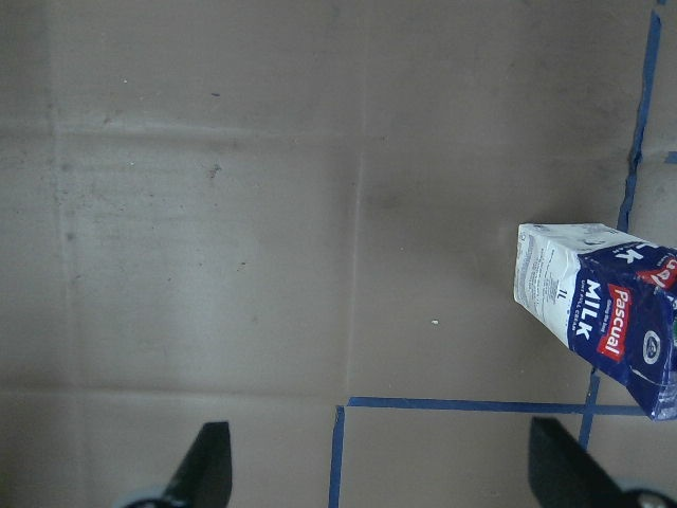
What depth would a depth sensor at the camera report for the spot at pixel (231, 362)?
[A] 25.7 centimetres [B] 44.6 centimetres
B
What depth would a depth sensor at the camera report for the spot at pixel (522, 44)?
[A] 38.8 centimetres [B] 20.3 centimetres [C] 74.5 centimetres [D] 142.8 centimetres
A
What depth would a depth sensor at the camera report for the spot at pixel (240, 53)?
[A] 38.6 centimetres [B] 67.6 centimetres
A
